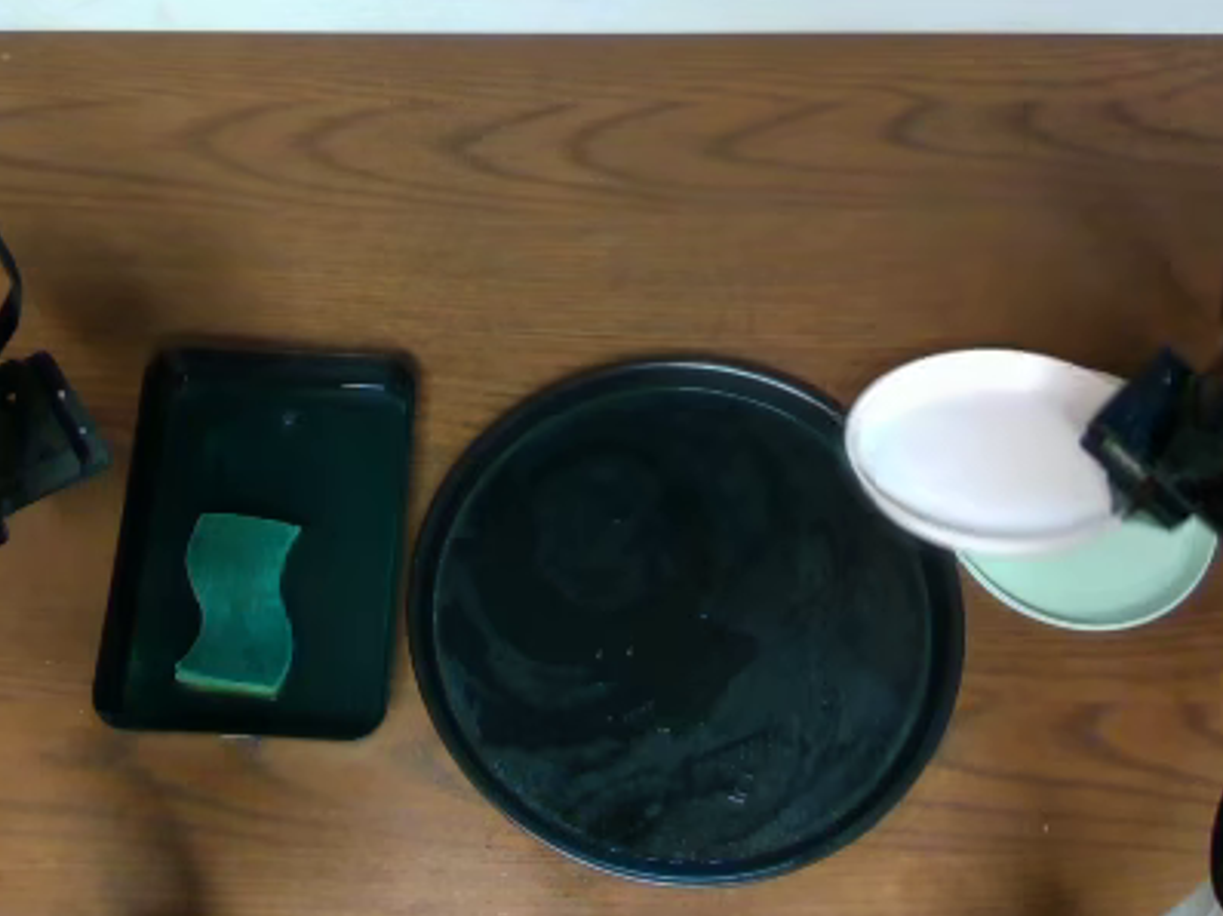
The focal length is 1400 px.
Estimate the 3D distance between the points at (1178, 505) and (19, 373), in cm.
61.6
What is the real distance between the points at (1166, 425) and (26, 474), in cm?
58.7
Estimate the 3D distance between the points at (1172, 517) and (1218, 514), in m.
0.026
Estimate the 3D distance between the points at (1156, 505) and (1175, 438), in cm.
5.2
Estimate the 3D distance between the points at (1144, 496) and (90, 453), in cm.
56.6
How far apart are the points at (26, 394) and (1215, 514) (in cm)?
61.8
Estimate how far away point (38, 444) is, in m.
0.694
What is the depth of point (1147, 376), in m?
0.770
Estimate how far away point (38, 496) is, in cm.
69.4
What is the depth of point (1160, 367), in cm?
77.1
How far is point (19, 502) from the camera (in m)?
0.691
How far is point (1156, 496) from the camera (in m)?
0.769
